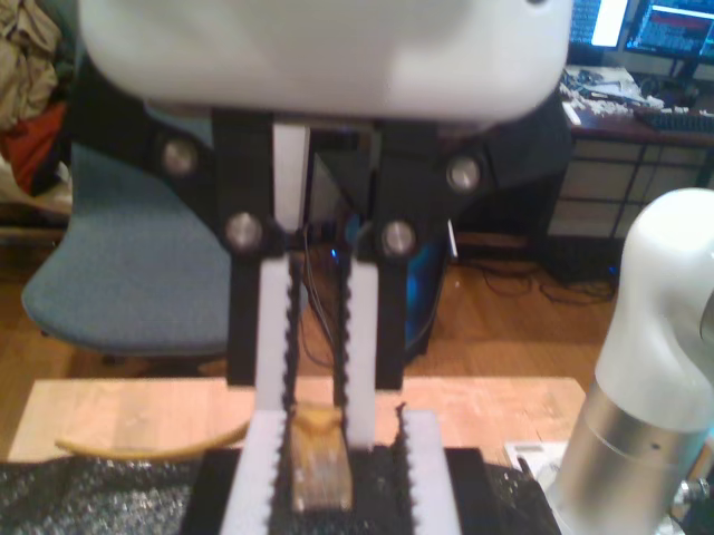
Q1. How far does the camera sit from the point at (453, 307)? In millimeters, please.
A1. roughly 2171 mm

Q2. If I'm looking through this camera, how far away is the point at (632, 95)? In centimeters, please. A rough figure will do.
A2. roughly 195 cm

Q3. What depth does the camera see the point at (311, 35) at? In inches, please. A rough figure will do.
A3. roughly 4 in

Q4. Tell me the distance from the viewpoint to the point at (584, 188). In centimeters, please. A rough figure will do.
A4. roughly 240 cm

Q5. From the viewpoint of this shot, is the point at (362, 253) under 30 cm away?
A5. yep

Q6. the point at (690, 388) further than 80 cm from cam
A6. nope

